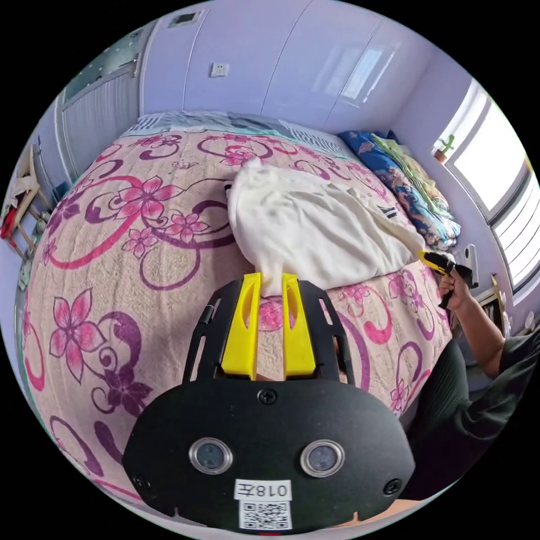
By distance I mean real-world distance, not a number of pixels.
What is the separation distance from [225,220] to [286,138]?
2.621 ft

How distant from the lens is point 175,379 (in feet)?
0.513

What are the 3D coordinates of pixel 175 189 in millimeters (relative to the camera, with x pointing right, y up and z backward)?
(-234, 206, -307)

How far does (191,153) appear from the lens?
39.4 cm

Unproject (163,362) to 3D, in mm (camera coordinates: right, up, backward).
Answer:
(-146, -118, -162)

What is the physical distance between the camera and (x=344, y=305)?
28.6 cm

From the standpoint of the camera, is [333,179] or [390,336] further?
[333,179]

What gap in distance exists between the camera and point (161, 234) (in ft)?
0.823

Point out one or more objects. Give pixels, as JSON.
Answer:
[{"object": "bed", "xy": [102, 292]}, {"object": "white long sleeve", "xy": [315, 225]}, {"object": "window", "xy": [495, 169]}]

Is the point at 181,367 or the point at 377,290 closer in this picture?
the point at 181,367

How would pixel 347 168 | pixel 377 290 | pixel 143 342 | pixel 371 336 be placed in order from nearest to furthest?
1. pixel 143 342
2. pixel 371 336
3. pixel 377 290
4. pixel 347 168

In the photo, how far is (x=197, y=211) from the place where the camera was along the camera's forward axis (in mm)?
295

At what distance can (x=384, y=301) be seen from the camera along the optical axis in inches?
12.66

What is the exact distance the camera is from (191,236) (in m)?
0.268

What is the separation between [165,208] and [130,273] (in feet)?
0.519

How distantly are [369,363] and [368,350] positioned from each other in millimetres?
26

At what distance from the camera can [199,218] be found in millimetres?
291

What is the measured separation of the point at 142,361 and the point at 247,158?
0.599 meters
